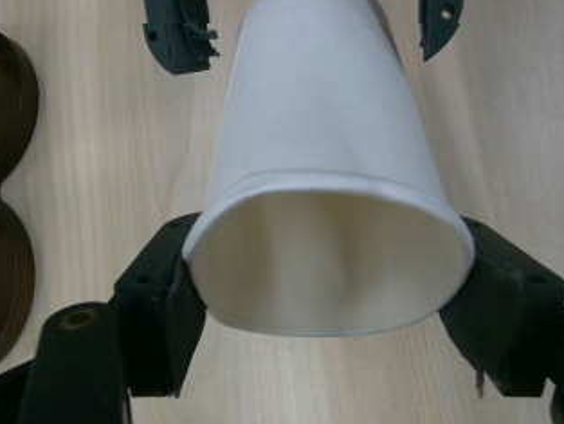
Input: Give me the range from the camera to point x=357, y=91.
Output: 7.1 centimetres
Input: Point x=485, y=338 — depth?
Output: 7.2 centimetres
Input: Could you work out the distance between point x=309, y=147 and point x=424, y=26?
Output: 5.6 centimetres
